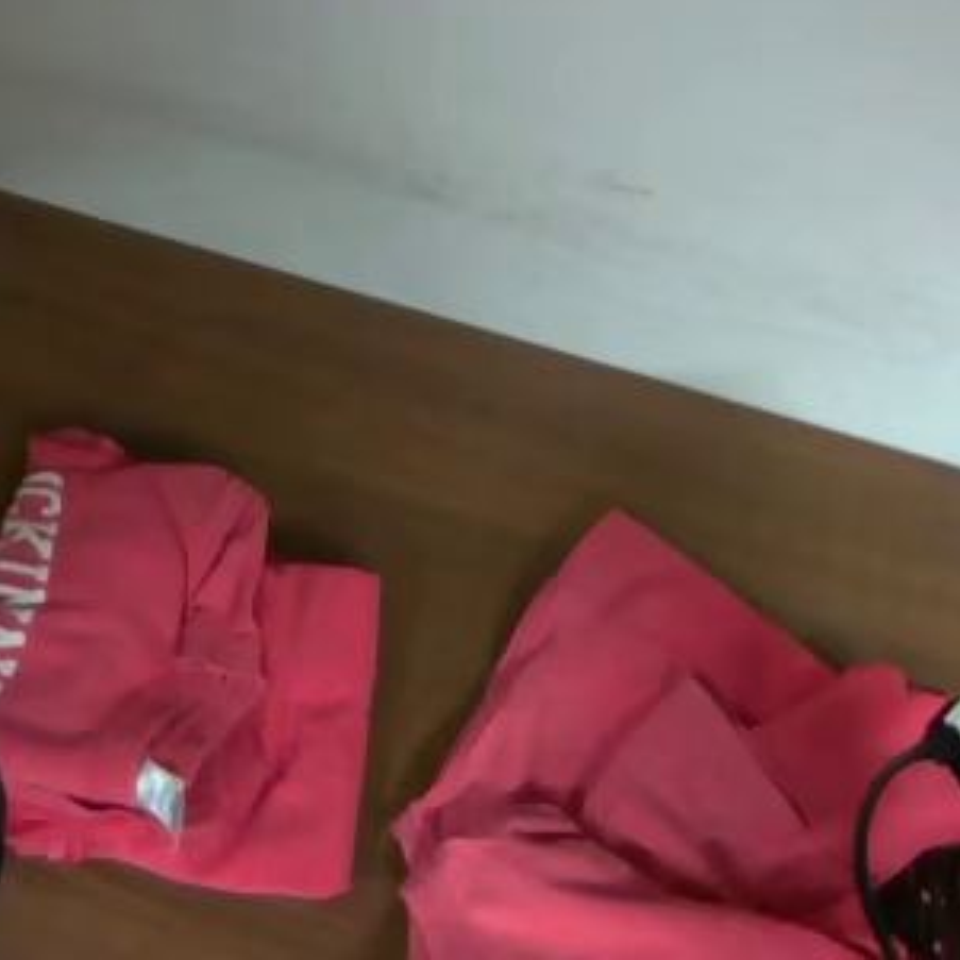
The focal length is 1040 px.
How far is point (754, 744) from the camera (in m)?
0.597
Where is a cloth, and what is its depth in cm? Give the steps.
Position in the image: (157, 655)
Edges: (123, 858), (191, 466)
Span in pixels = sqrt((191 - 123)^2 + (858 - 466)^2) = 398 px
Real span ≈ 21.1 cm
Distance = focal length * real span / span in pixels = 1040 * 21.1 / 398 = 55.1 cm
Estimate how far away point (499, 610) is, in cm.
64.1
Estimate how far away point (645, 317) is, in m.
0.713
